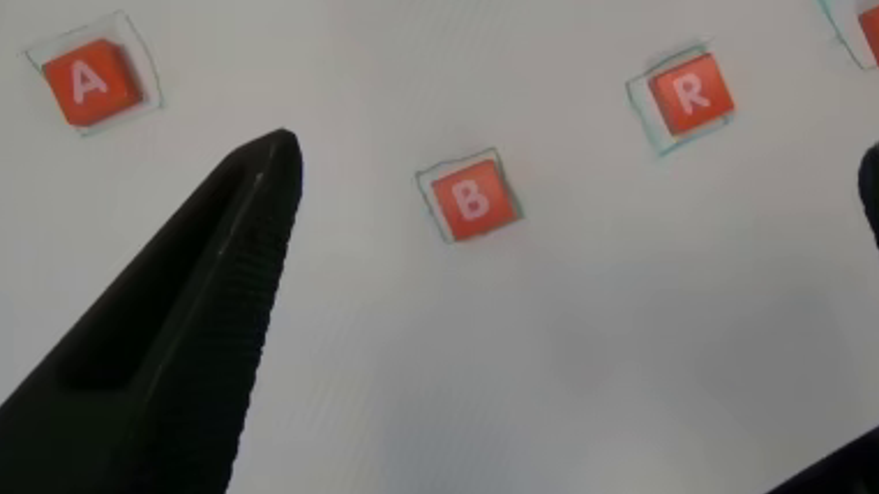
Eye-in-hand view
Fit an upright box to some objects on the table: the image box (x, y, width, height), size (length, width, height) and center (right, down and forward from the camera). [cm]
1. orange letter block: [44, 39, 99, 88]; [3.3, 3.2, 1.6]; [-15.4, -7.4, 35.0] cm

